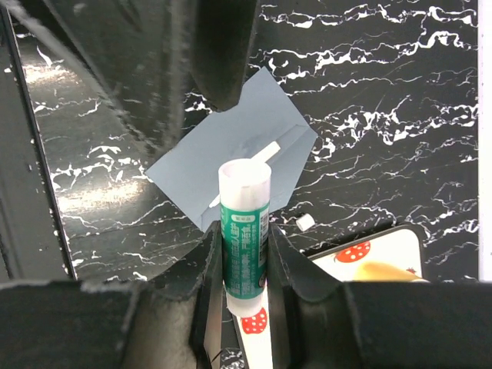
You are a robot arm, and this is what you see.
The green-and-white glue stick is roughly 17 millimetres across.
